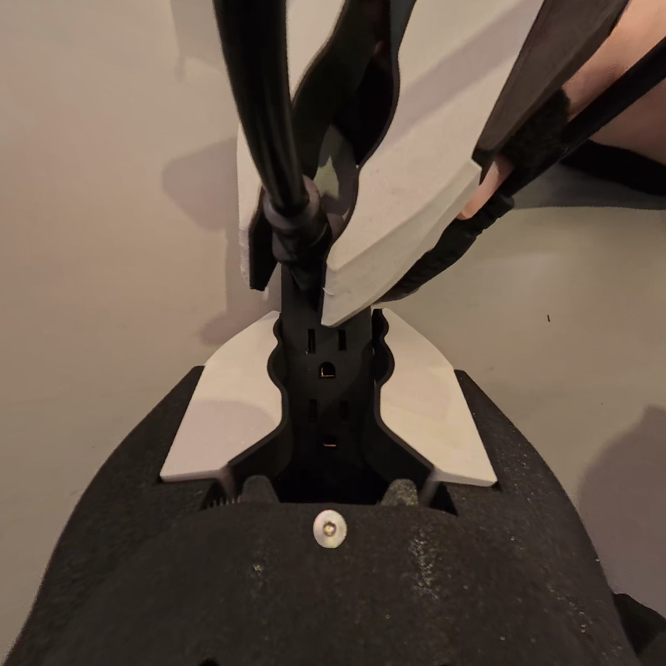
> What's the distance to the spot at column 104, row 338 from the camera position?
It's roughly 12.8 cm from the lens.
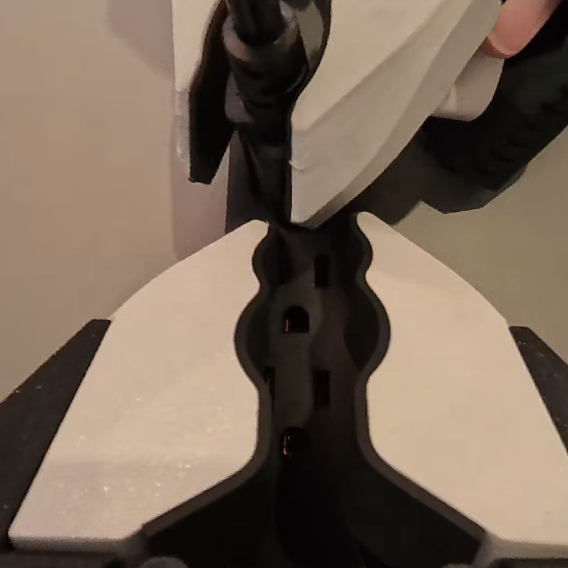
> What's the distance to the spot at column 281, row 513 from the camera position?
It's roughly 15.3 cm from the lens.
